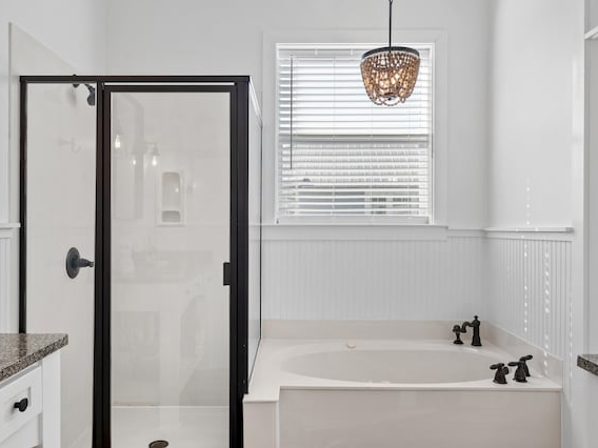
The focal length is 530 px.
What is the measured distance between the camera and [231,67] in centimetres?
325

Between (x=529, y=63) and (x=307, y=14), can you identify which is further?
(x=307, y=14)

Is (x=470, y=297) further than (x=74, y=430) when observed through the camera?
Yes

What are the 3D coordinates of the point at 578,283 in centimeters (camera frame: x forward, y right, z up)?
(219, 113, -24)

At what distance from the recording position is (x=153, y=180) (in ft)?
7.32

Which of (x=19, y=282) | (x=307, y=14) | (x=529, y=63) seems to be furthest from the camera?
(x=307, y=14)

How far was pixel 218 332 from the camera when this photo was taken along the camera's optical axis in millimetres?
2255

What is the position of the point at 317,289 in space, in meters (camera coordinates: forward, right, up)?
(3.26, 0.11, -0.40)

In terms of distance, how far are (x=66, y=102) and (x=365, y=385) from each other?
181 centimetres

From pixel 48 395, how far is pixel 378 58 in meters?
1.93

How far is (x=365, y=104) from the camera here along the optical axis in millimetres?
3329

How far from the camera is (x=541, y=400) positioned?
7.88ft

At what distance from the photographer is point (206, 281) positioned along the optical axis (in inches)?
88.7

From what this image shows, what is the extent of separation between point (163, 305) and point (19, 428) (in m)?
1.01

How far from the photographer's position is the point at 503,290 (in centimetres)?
301

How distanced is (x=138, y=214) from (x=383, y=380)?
5.65 ft

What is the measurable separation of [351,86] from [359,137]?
12.6 inches

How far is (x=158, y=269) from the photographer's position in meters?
2.25

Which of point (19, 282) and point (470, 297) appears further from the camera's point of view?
point (470, 297)

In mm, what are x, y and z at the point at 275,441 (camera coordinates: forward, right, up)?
(2247, -100, -914)

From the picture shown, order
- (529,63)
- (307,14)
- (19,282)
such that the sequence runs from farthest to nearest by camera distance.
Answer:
(307,14) > (529,63) > (19,282)

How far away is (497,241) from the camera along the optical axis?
3.08 meters

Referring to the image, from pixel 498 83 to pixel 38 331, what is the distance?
2728 mm
